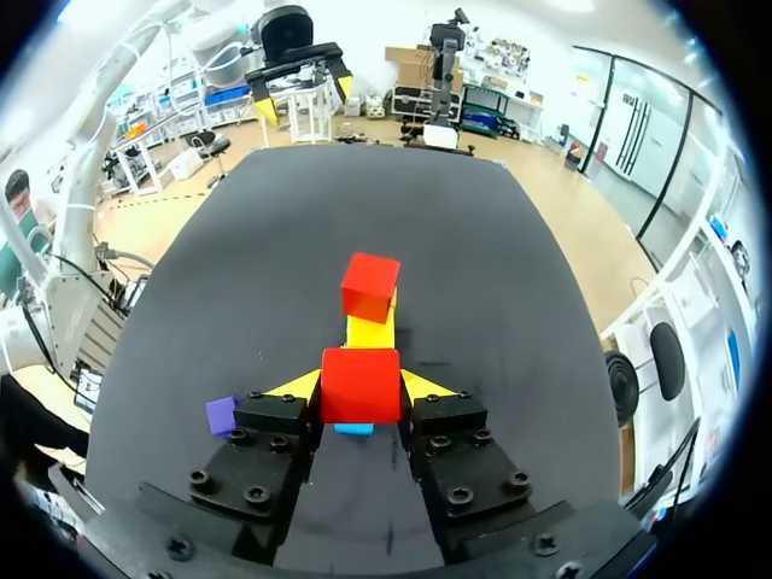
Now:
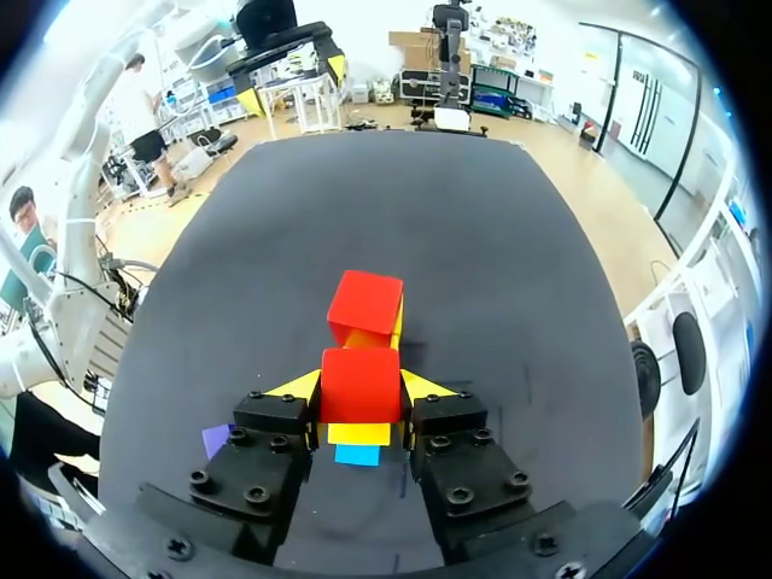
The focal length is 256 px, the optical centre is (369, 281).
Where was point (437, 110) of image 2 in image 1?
[426, 127]
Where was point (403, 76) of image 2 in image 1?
[396, 92]
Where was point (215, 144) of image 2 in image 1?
[208, 146]
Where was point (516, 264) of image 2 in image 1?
[495, 269]
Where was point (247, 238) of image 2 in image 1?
[248, 235]
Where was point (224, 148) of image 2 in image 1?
[217, 152]
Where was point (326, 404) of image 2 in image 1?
on the gripper
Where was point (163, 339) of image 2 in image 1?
[161, 325]
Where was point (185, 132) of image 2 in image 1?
[177, 132]
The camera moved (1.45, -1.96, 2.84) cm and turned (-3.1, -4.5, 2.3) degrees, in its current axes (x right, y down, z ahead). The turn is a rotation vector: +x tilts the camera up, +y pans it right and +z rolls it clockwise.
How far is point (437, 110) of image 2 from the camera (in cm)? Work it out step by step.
In image 1: (426, 127)
Lens distortion: too large to triangulate
Depth ≈ 190.3 cm
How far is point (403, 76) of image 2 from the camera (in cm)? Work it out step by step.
In image 1: (396, 92)
Lens distortion: too large to triangulate
Depth ≈ 259.2 cm
